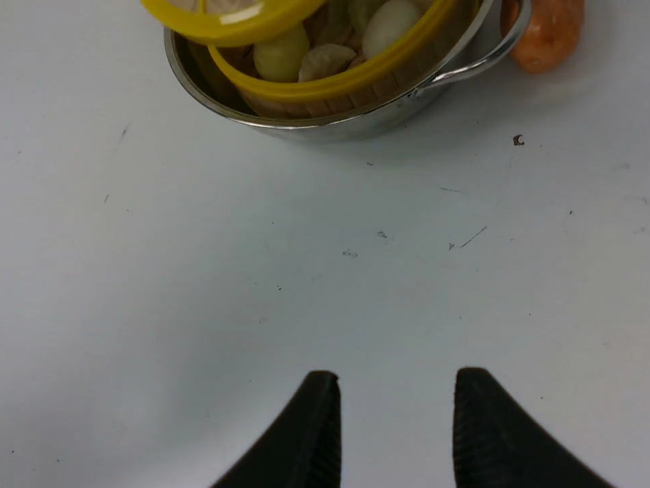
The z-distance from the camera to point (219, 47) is 46 cm.
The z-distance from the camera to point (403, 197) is 47 cm.
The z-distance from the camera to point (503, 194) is 44 cm.
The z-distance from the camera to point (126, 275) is 53 cm.
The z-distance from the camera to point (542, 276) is 41 cm.
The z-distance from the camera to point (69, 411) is 50 cm.
